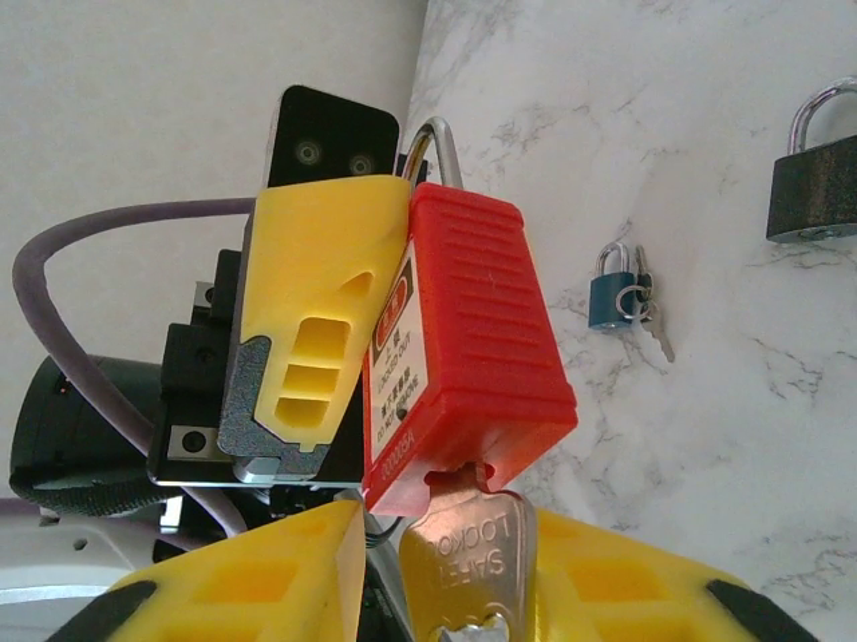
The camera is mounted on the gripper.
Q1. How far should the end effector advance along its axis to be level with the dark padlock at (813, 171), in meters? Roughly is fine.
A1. Around 0.10 meters

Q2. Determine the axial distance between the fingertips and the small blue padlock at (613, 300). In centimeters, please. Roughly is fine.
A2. Around 16 centimeters

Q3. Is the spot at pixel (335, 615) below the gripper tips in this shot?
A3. Yes

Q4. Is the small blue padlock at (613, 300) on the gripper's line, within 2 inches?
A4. No

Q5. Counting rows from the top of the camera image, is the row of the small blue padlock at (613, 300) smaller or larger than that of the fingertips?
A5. Smaller

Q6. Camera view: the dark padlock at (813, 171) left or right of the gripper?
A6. Right

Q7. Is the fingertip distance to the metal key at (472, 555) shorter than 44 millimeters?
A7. Yes

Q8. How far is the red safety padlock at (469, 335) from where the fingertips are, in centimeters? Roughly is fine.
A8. Around 4 centimeters

